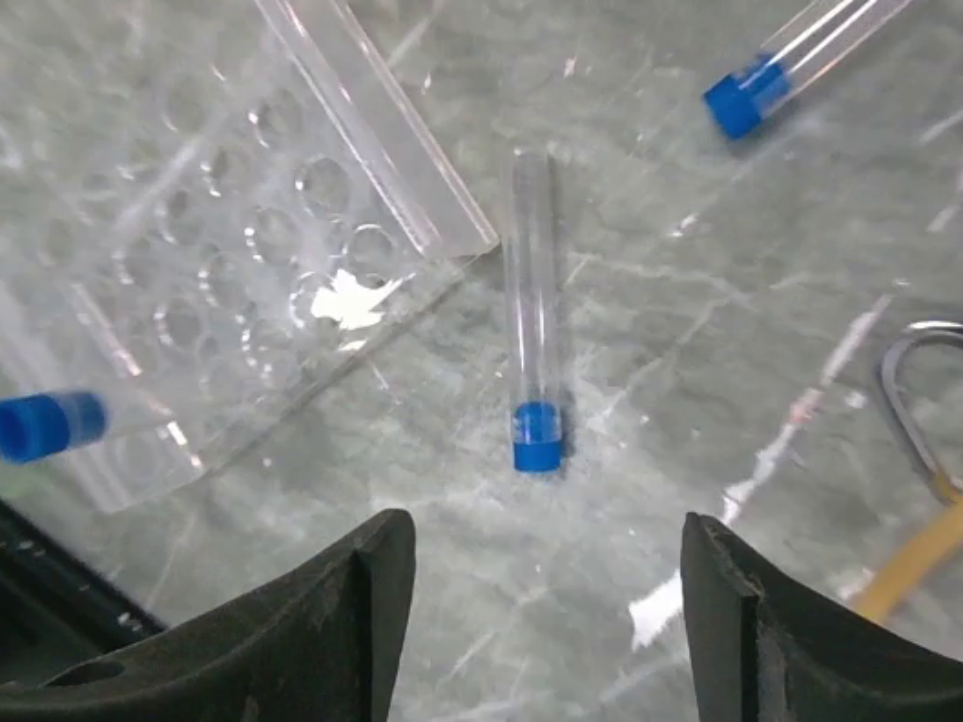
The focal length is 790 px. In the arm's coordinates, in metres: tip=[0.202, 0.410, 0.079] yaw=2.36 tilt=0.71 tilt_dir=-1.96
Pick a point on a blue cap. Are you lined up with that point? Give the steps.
Blue cap: pixel (44, 423)
Going straight down, the gripper lands at: (634, 453)
Gap right in the image ≈ -0.096 m
Gap up in the image ≈ 0.019 m
Image right, in the arm's axes = (cos(yaw), sin(yaw)) = (cos(2.36), sin(2.36)) = (-0.710, 0.704)
Image up, in the arm's axes = (-sin(yaw), cos(yaw)) = (-0.704, -0.710)
Move = gap right * image right + gap up * image up = -0.096 * (-0.710, 0.704) + 0.019 * (-0.704, -0.710) = (0.055, -0.081) m
Goal = tip + move = (0.202, 0.410) + (0.055, -0.081) = (0.257, 0.329) m
Length of the move = sqrt(0.055^2 + (-0.081)^2) = 0.098 m
Lined up (within 0.02 m)? 0.098 >= 0.02, so no
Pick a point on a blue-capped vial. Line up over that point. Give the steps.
Blue-capped vial: pixel (528, 245)
Going straight down, the gripper lands at: (634, 453)
Gap right in the image ≈ -0.028 m
Gap up in the image ≈ 0.054 m
Image right, in the arm's axes = (cos(yaw), sin(yaw)) = (cos(2.36), sin(2.36)) = (-0.710, 0.704)
Image up, in the arm's axes = (-sin(yaw), cos(yaw)) = (-0.704, -0.710)
Move = gap right * image right + gap up * image up = -0.028 * (-0.710, 0.704) + 0.054 * (-0.704, -0.710) = (-0.018, -0.058) m
Goal = tip + move = (0.202, 0.410) + (-0.018, -0.058) = (0.184, 0.352) m
Length of the move = sqrt((-0.018)^2 + (-0.058)^2) = 0.061 m
Already lined up (within 0.02 m)? 0.061 >= 0.02, so no
